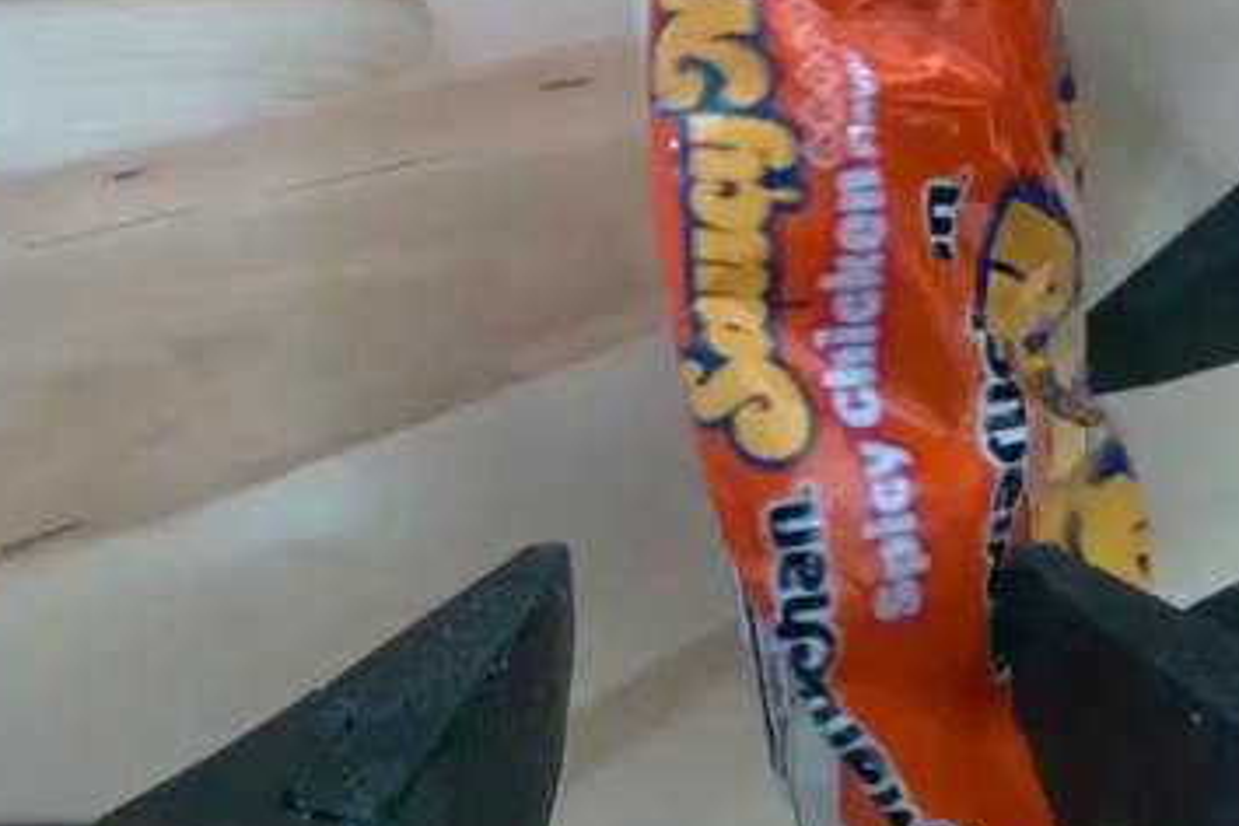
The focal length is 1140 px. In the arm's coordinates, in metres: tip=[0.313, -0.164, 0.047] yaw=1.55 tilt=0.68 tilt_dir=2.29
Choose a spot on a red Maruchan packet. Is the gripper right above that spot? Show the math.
Red Maruchan packet: pixel (862, 85)
Going straight down, the gripper lands at: (793, 592)
Gap right in the image ≈ 0.001 m
Gap up in the image ≈ 0.047 m
Image right, in the arm's axes = (cos(yaw), sin(yaw)) = (cos(1.55), sin(1.55)) = (0.021, 1.000)
Image up, in the arm's axes = (-sin(yaw), cos(yaw)) = (-1.000, 0.021)
Move = gap right · image right + gap up · image up = 0.001 · (0.021, 1.000) + 0.047 · (-1.000, 0.021) = (-0.047, 0.002) m
Target = tip + move = (0.313, -0.164) + (-0.047, 0.002) = (0.266, -0.162) m
Distance to move = √((-0.047)² + 0.002²) = 0.047 m
Lined up (within 0.02 m)? 0.047 ≥ 0.02, so no
